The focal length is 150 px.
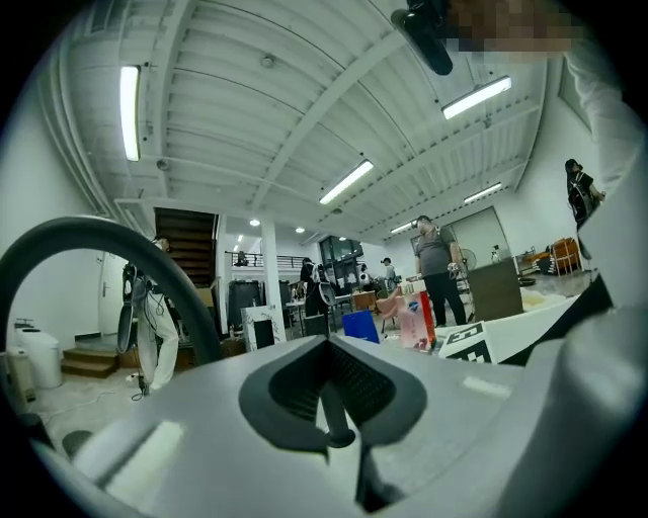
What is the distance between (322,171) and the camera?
93.67 inches

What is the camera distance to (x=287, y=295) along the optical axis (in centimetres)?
307.8

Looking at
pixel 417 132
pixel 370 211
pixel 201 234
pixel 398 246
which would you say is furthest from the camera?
pixel 398 246

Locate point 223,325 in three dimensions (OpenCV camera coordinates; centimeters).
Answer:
(-164.0, 106.0, 208.1)

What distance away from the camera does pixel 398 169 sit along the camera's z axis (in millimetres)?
2414

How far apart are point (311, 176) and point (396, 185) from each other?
185.0 cm

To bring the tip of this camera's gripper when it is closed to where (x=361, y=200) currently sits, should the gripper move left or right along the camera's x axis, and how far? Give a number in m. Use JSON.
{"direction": "right", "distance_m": 0.808}

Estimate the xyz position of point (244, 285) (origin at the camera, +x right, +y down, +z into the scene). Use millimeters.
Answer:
(-1448, 472, 2537)

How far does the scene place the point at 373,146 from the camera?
1953 millimetres

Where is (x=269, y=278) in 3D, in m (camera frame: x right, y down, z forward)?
(-1.002, 0.347, 2.661)

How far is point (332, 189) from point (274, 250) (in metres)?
1.57

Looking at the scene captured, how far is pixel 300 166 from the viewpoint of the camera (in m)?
2.20

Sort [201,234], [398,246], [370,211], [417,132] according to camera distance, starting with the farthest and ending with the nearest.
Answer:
[398,246] > [370,211] > [201,234] > [417,132]

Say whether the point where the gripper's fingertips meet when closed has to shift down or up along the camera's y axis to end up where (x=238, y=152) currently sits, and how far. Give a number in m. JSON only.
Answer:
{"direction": "up", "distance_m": 1.549}

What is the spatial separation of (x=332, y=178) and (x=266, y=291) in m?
2.38

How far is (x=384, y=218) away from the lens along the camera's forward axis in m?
4.31

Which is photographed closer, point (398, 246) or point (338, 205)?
point (338, 205)

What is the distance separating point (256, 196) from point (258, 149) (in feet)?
3.11

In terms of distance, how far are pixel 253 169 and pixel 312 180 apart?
3.356 feet

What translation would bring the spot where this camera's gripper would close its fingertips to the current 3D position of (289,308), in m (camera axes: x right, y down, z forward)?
(-0.724, 0.911, 2.798)

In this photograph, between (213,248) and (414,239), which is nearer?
(213,248)

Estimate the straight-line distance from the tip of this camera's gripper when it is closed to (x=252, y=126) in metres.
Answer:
2.29

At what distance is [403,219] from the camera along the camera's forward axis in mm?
4093

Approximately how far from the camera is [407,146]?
1.95 metres

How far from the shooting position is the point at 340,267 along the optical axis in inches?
193.21

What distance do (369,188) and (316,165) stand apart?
1.25 metres

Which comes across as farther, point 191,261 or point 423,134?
point 191,261
